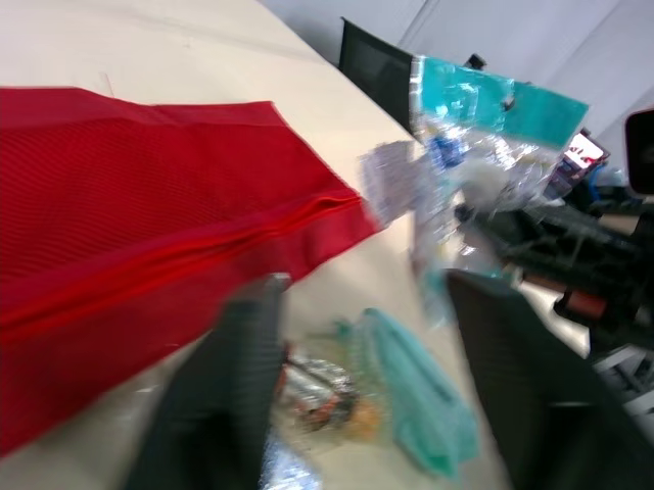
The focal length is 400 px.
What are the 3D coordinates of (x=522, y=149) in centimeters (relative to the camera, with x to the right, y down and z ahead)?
(7.2, -3.6, 14.9)

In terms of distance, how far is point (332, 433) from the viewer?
0.600ft

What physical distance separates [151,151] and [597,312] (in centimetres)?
24.4

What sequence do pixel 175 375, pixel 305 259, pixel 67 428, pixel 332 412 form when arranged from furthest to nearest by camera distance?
pixel 305 259, pixel 332 412, pixel 67 428, pixel 175 375

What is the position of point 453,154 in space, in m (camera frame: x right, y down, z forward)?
(0.044, -0.032, 0.142)

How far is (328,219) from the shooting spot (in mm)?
308

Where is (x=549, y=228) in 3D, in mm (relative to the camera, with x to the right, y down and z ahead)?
(82, -6, 149)

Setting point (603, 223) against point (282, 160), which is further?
point (282, 160)

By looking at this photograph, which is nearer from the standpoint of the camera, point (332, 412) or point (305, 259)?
point (332, 412)

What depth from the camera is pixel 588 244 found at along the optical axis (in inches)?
5.83

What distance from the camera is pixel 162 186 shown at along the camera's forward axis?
22.2 centimetres

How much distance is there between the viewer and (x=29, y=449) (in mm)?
125

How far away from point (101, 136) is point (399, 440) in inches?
9.00

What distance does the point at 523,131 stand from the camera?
0.149 meters

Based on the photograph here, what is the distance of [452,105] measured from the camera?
0.141 metres

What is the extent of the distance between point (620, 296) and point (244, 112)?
314 mm

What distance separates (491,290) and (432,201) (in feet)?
0.198

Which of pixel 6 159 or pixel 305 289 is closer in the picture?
pixel 6 159

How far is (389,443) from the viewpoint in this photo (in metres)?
0.198

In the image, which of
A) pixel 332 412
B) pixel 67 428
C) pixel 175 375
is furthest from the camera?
pixel 332 412

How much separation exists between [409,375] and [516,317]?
0.167 metres

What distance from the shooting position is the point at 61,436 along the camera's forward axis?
5.21 inches
